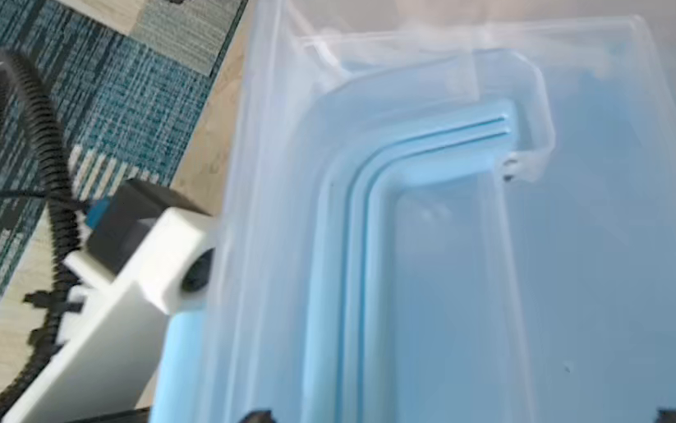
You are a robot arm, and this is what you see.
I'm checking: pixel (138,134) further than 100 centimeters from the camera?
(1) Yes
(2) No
2
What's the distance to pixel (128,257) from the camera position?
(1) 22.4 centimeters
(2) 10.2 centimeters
1
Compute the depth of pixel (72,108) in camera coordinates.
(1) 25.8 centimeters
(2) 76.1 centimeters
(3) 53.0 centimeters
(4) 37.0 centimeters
2
